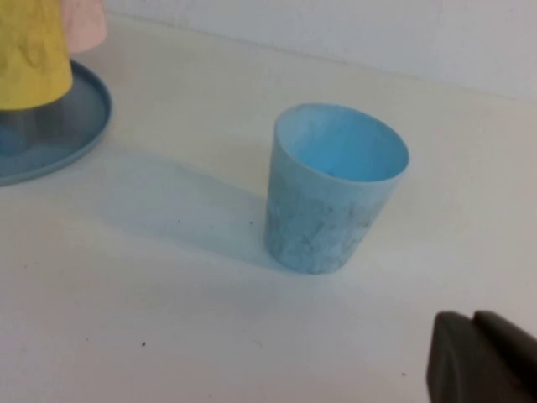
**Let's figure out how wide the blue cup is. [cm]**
6.8 cm

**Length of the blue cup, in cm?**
10.3 cm

